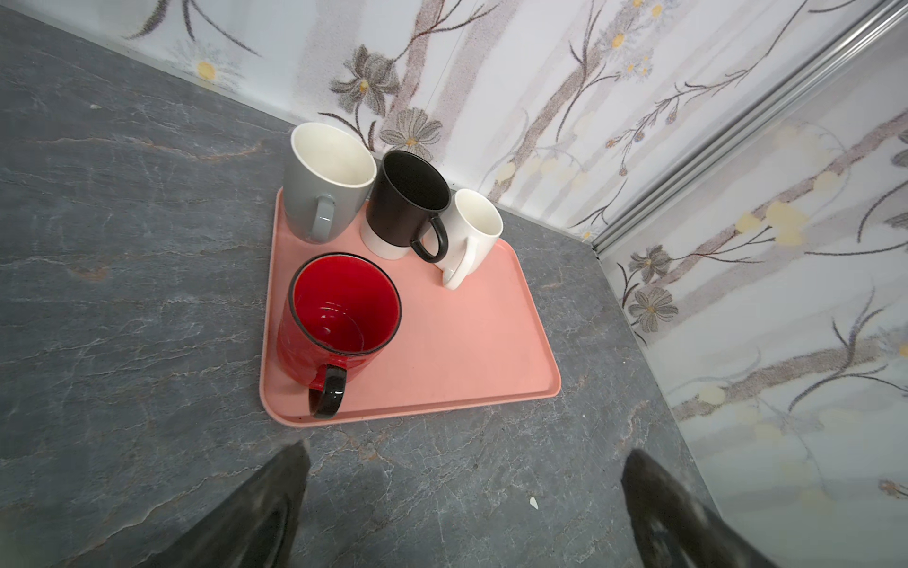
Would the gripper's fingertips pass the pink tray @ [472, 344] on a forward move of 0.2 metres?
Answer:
No
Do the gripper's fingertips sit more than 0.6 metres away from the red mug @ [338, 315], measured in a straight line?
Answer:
No
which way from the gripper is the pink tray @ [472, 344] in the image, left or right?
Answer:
Right
